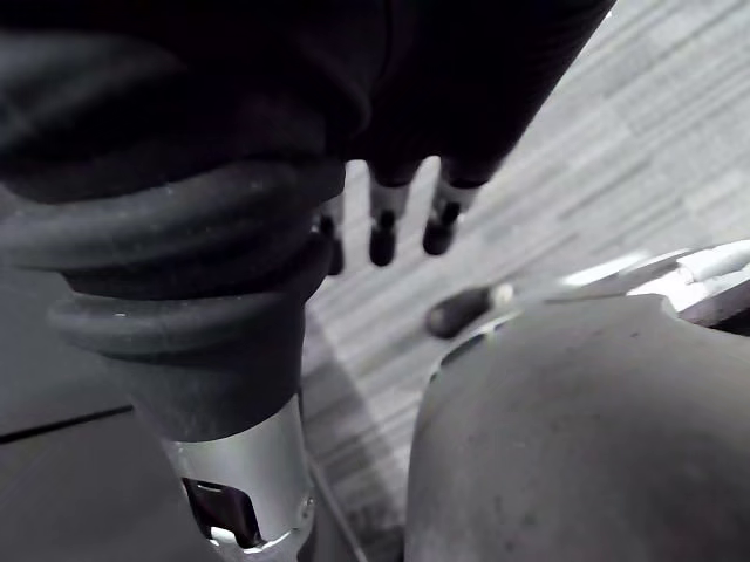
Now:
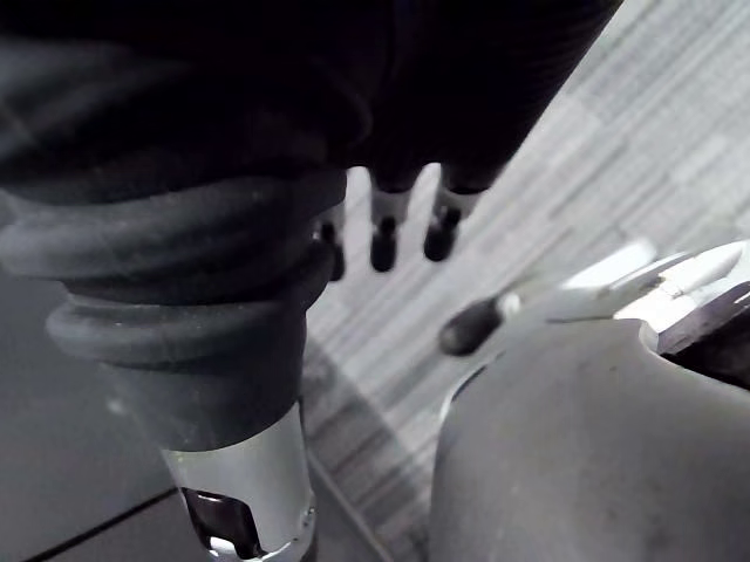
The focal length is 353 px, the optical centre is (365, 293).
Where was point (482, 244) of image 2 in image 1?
[487, 232]
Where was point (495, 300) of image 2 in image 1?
[488, 289]
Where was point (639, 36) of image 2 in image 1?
[687, 54]
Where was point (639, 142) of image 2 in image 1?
[662, 161]
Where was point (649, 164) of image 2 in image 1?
[667, 185]
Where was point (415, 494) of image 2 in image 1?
[372, 461]
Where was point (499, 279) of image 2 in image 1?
[497, 270]
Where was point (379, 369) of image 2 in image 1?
[360, 337]
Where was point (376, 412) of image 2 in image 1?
[349, 378]
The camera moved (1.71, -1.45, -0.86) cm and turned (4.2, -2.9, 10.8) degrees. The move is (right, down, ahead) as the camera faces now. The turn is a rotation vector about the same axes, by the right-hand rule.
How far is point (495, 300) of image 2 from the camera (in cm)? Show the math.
In image 1: (488, 289)
Lens distortion: small
With the camera's turn undone = (488, 289) rotated by (-4.2, 2.9, -10.8) degrees = (508, 290)
Parallax in x = 508 − 495 = 13 px
Pixels from centre = 508 − 365 = 143 px
Depth = (focal length × move right − pixels from centre × move ahead) / parallax = (353 × 1.71 − 143 × (-0.86)) / 13 = (603.63 − (-122.98)) / 13 = 726.61 / 13 = 55.9 cm
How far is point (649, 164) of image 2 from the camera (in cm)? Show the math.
In image 1: (667, 185)
Lens distortion: small
With the camera's turn undone = (667, 185) rotated by (-4.2, 2.9, -10.8) degrees = (667, 152)
Parallax in x = 667 − 649 = 18 px
Pixels from centre = 667 − 365 = 302 px
Depth = (focal length × move right − pixels from centre × move ahead) / parallax = (353 × 1.71 − 302 × (-0.86)) / 18 = (603.63 − (-259.72)) / 18 = 863.35 / 18 = 48.0 cm
